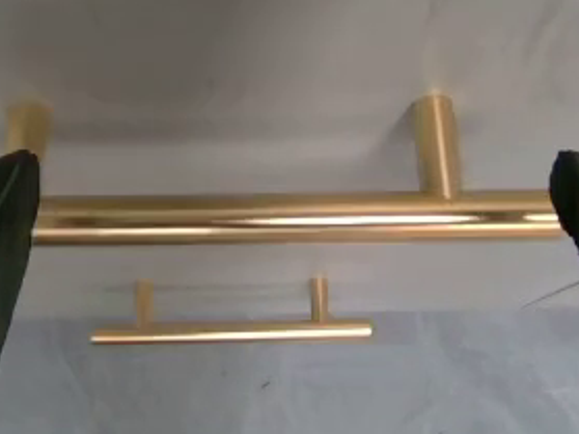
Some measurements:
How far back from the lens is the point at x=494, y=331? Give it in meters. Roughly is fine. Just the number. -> 0.60
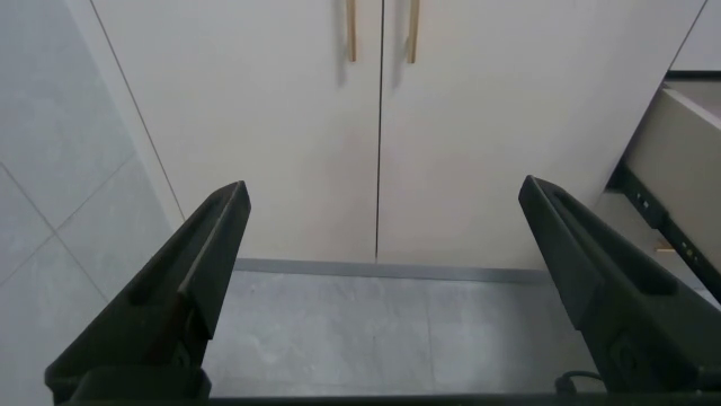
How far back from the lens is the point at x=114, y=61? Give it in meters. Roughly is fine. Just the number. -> 0.56
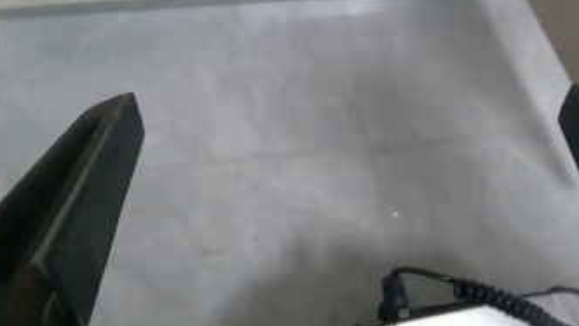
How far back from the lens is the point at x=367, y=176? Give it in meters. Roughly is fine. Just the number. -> 0.89
